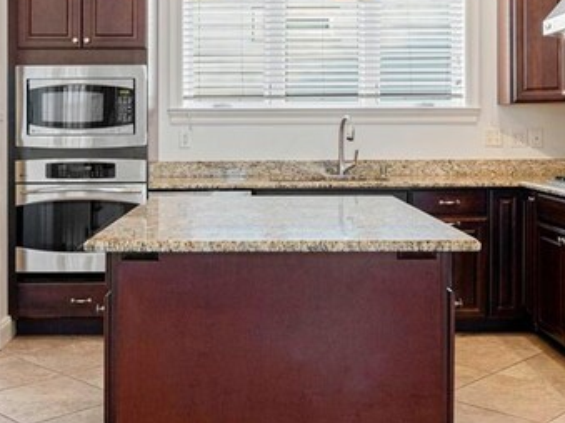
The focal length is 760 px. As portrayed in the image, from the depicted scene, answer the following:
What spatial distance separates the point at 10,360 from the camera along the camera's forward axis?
3.90 metres

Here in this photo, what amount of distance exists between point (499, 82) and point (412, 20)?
684 millimetres

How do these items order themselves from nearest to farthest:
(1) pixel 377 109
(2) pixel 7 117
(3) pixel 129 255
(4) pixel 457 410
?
(3) pixel 129 255, (4) pixel 457 410, (2) pixel 7 117, (1) pixel 377 109

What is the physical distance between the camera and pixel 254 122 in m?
4.89

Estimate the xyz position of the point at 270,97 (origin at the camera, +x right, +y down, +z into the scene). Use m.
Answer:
(-0.08, -0.75, 4.94)

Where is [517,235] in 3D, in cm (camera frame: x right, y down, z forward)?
(133, 13, 439)

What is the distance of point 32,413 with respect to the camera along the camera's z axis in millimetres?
3167

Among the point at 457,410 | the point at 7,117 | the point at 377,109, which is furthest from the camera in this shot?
the point at 377,109

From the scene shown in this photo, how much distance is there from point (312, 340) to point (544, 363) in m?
2.13

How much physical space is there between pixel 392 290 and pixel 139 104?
93.8 inches

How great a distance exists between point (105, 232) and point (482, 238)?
2737mm

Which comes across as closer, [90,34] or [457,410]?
[457,410]

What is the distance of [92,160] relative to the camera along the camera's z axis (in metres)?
4.21

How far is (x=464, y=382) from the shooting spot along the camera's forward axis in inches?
144

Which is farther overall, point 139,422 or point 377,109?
point 377,109

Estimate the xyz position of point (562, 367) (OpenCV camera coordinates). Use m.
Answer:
(1.39, 0.77, 3.90)

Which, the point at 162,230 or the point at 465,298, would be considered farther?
the point at 465,298

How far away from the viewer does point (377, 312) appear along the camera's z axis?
226 centimetres

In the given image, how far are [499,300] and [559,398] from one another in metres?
1.04

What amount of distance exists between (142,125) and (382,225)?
216 centimetres

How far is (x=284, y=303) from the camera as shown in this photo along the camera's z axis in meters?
2.25

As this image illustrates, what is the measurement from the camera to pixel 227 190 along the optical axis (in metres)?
4.35

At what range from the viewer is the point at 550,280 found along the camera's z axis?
408cm
